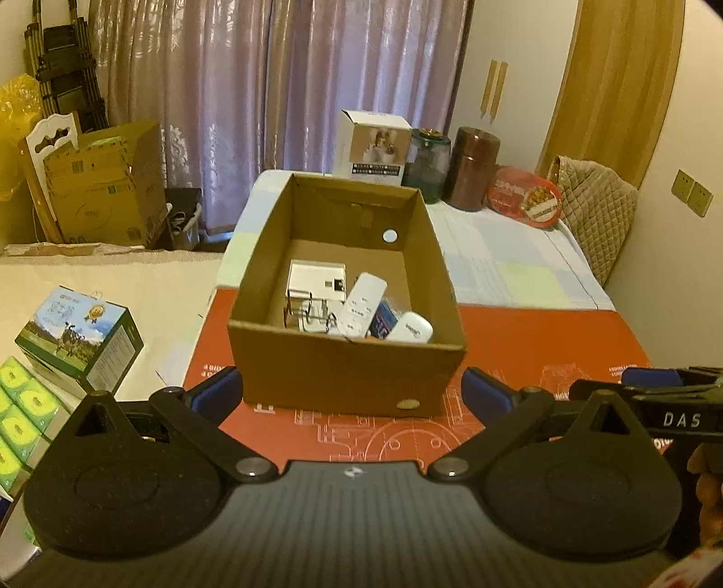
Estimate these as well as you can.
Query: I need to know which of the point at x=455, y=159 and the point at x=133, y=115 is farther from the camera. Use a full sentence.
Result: Of the point at x=455, y=159 and the point at x=133, y=115, the more distant from the viewpoint is the point at x=133, y=115.
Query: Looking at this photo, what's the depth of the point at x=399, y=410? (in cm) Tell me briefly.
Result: The point at x=399, y=410 is at a depth of 34.9 cm.
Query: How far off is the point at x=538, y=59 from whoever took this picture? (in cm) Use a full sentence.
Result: The distance between the lens and the point at x=538, y=59 is 74.1 cm.
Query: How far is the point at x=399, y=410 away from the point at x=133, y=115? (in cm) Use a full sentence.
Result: The distance separating the point at x=399, y=410 and the point at x=133, y=115 is roughly 183.8 cm.
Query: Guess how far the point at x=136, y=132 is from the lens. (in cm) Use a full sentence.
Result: Measured from the camera, the point at x=136, y=132 is 88.8 cm away.
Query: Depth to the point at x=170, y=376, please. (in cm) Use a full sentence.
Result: The distance from the camera to the point at x=170, y=376 is 63.5 cm.
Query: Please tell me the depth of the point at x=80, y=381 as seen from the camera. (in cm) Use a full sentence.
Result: The point at x=80, y=381 lies at roughly 46.8 cm from the camera.
